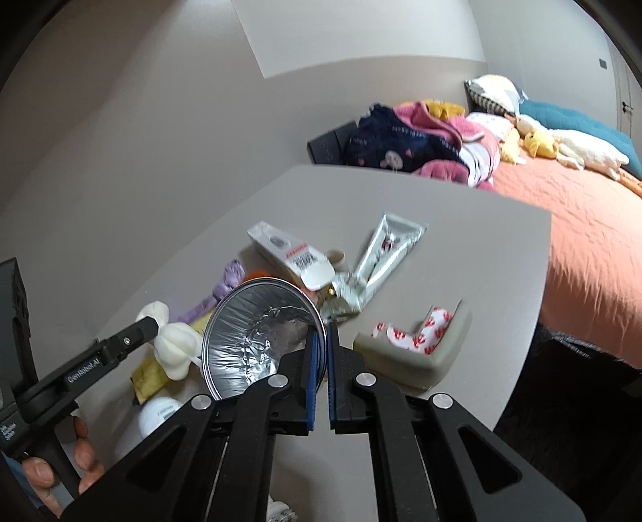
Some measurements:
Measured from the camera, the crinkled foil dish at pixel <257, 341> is 14 cm away.
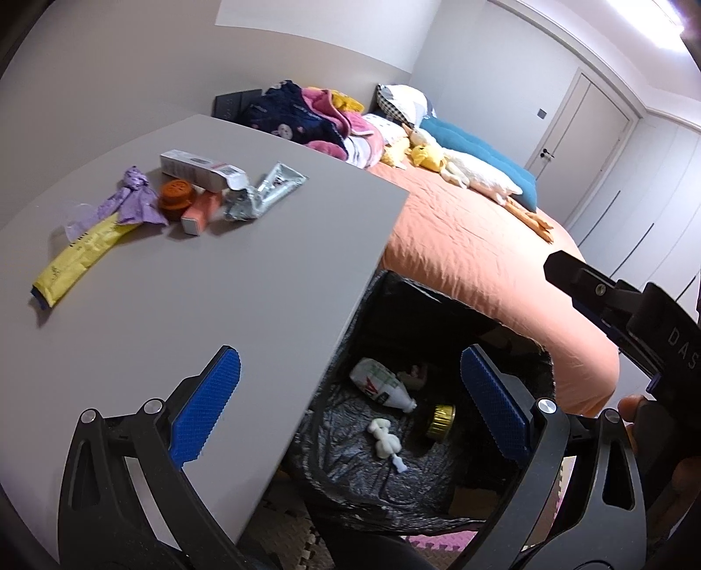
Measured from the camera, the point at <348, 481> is 36 cm away.
